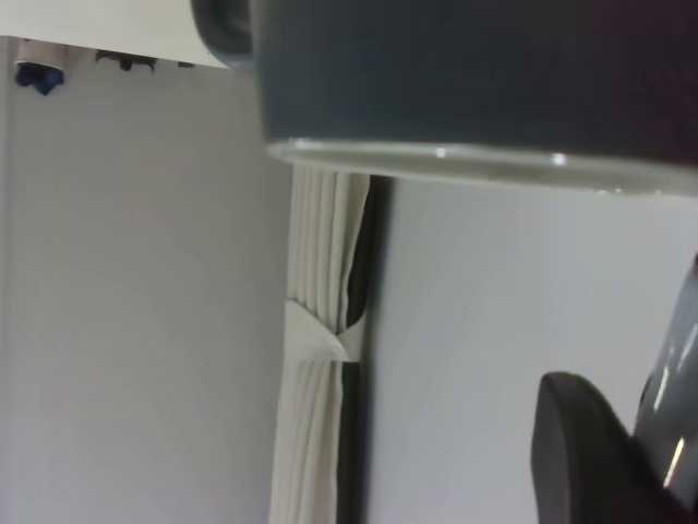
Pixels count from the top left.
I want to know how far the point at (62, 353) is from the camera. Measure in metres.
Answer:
Roughly 1.443 metres
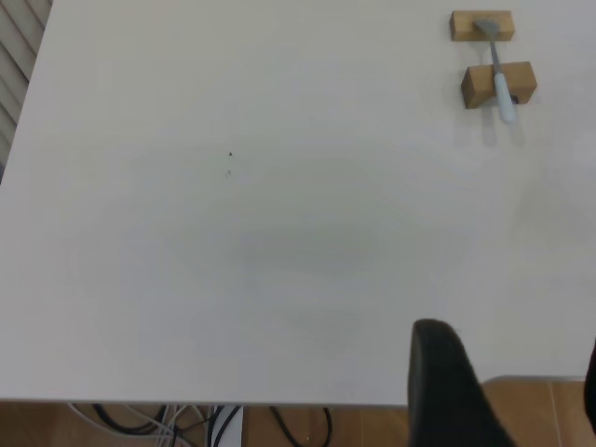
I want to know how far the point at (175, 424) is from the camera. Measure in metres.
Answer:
Roughly 1.065 metres
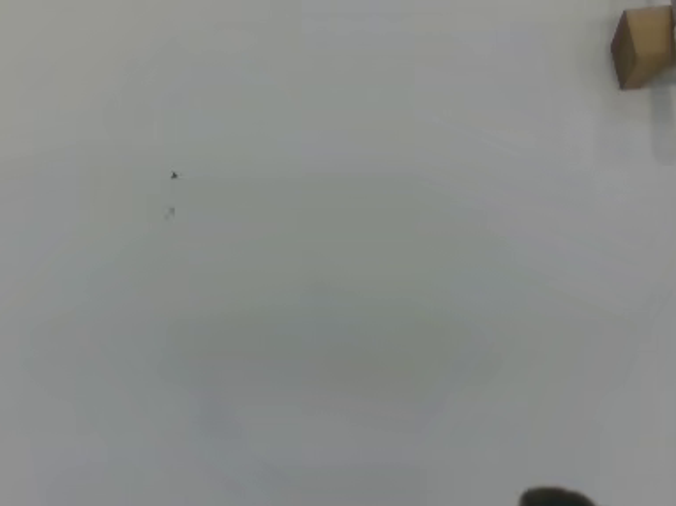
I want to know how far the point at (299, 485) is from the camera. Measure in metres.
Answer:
Roughly 0.480 metres
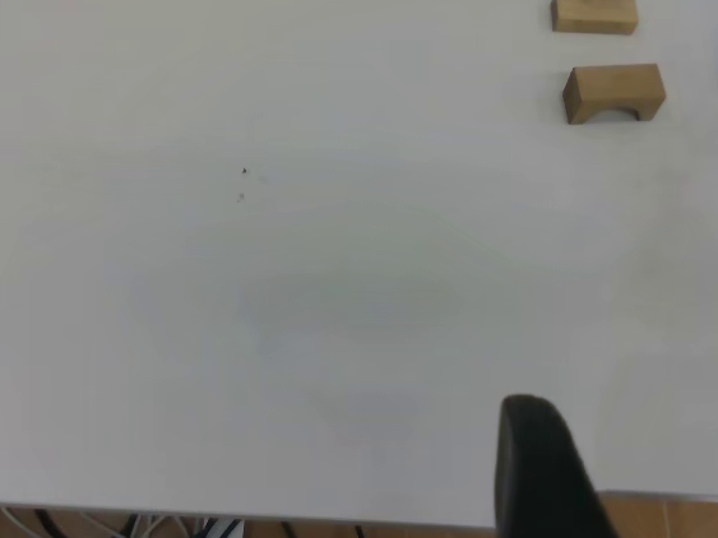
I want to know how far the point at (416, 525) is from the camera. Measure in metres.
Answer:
Roughly 0.454 metres
